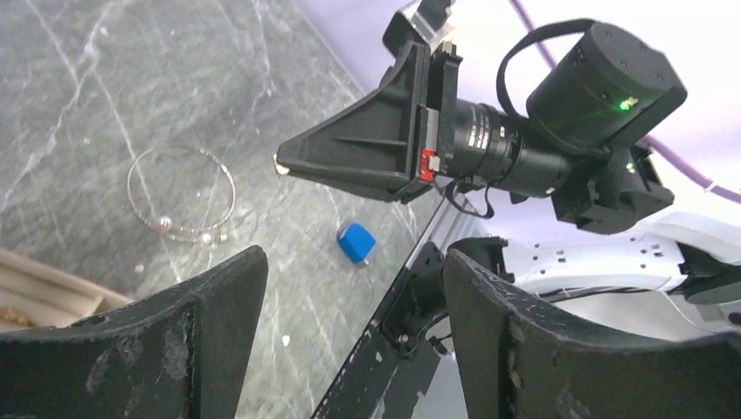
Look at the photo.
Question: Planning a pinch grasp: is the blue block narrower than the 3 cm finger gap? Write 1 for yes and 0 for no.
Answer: 0

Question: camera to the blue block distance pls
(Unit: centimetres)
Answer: The blue block sits about 50.0 cm away.

